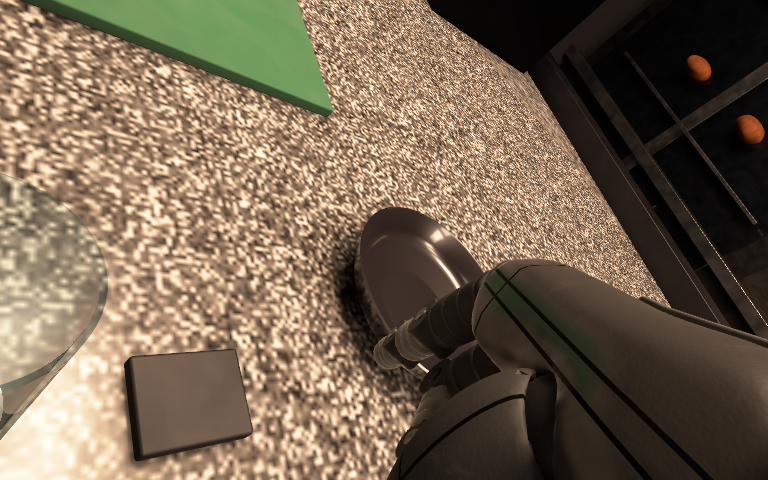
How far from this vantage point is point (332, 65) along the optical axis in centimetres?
59.6

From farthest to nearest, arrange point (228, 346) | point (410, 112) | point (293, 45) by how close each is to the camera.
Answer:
point (410, 112) > point (293, 45) > point (228, 346)

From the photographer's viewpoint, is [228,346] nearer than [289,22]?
Yes

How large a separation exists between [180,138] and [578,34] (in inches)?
100.27

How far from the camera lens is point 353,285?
408 mm

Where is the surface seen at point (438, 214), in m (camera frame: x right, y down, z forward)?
(0.062, -0.029, 0.570)

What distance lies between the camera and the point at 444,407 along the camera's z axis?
0.082 meters

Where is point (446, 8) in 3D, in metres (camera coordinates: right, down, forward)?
(0.128, -0.475, 1.027)

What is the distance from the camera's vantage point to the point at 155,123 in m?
0.361

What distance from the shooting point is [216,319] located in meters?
0.308

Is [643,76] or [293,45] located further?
[643,76]

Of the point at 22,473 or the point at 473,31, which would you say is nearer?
the point at 22,473

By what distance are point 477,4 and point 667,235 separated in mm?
630

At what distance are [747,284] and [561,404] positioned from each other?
2435 mm

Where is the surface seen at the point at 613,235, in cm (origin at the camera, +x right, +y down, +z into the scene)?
(46.3, -0.9, 101.2)

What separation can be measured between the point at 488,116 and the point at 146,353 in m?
0.750

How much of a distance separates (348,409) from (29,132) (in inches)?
10.18

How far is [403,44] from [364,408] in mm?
625

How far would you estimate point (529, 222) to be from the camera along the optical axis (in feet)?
2.439

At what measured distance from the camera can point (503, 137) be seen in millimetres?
882

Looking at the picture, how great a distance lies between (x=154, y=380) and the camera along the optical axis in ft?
0.832

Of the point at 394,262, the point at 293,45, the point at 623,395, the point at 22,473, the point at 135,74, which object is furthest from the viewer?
the point at 293,45

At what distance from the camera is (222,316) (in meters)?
0.312
